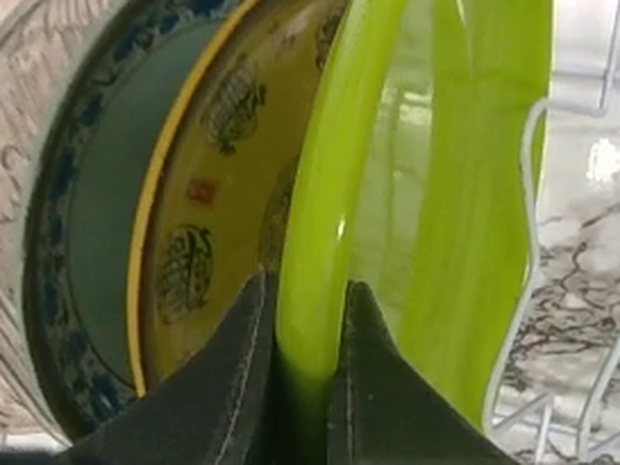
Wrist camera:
### In this picture, how far from the camera is the surface at (369,39), in centimetres?
The depth is 12.3 centimeters.

### What's the depth to the surface at (489,196), in centimetres?
Depth: 21.6 centimeters.

### What is the depth value of the surface at (577,182), in centimetres?
I'd estimate 28.4 centimeters.

